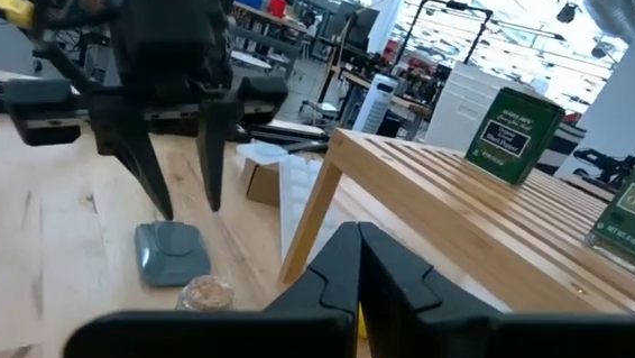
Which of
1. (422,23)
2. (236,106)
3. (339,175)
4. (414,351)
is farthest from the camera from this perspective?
(422,23)

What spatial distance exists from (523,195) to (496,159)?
0.155 feet

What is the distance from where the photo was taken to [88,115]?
0.778 ft

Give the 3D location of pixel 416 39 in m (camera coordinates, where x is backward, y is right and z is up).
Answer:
(-4.189, 1.152, 1.614)

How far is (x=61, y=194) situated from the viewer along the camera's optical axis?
37.6 cm

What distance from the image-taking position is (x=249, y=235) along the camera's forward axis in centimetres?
42.8

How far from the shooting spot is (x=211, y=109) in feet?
0.861

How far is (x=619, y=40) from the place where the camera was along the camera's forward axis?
4.238m

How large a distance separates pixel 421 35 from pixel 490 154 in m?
4.267

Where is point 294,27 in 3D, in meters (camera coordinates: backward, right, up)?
(-4.084, -0.258, 1.702)

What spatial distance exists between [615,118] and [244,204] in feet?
17.271

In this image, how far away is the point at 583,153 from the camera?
119.62 inches

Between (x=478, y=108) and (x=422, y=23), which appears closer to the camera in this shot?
(x=478, y=108)

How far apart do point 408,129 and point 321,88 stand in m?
1.584

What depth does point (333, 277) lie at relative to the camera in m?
0.070

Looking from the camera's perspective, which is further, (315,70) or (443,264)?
(315,70)

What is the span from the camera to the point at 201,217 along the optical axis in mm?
428

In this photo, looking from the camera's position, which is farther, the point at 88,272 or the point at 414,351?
the point at 88,272

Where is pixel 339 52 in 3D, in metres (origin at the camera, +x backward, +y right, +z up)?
(-4.100, 0.247, 1.431)

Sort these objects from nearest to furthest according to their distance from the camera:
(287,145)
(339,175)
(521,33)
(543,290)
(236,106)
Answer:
(543,290) < (236,106) < (339,175) < (287,145) < (521,33)

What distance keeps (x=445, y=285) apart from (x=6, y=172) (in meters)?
0.465

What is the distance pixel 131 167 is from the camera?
0.808 feet

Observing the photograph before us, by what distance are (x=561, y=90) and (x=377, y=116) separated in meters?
3.461
